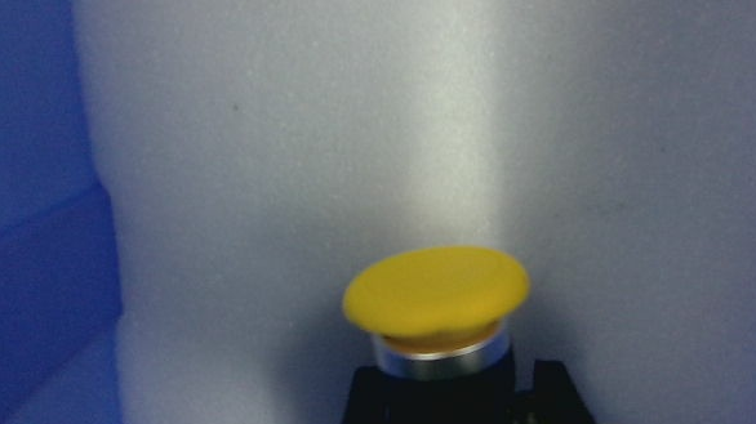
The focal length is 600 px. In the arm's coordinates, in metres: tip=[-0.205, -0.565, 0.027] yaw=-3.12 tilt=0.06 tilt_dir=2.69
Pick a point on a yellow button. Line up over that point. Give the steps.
Yellow button: pixel (435, 298)
Spot straight below the gripper: (458, 401)
Error right in the picture ≈ -0.007 m
Error up in the picture ≈ 0.038 m
Picture right, in the arm's axes = (cos(yaw), sin(yaw)) = (cos(-3.12), sin(-3.12)) = (-1.000, -0.022)
Picture up, in the arm's axes = (-sin(yaw), cos(yaw)) = (0.022, -1.000)
Move = error right × picture right + error up × picture up = -0.007 × (-1.000, -0.022) + 0.038 × (0.022, -1.000) = (0.008, -0.038) m
Goal = tip + move = (-0.205, -0.565) + (0.008, -0.038) = (-0.197, -0.603) m
Distance to move = √(0.008² + (-0.038)²) = 0.039 m
Lined up already (within 0.02 m)? 0.039 ≥ 0.02, so no
